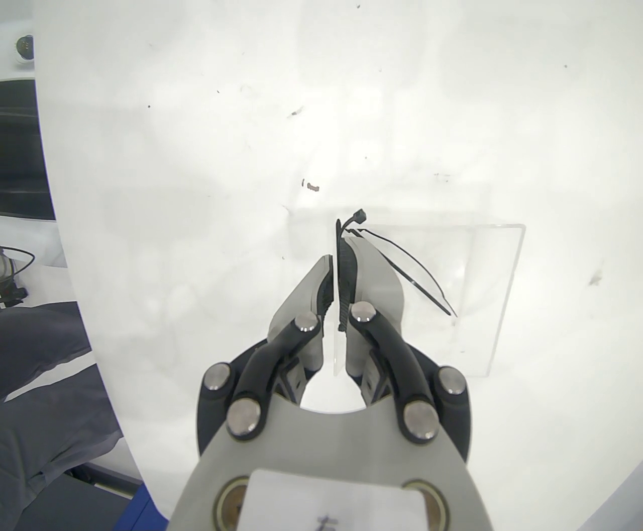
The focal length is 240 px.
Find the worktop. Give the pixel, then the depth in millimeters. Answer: (x=200, y=141), 141mm
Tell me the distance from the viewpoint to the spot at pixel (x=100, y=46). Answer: Its depth is about 125mm.
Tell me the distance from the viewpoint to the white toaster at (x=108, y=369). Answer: The camera can't see the white toaster from here.
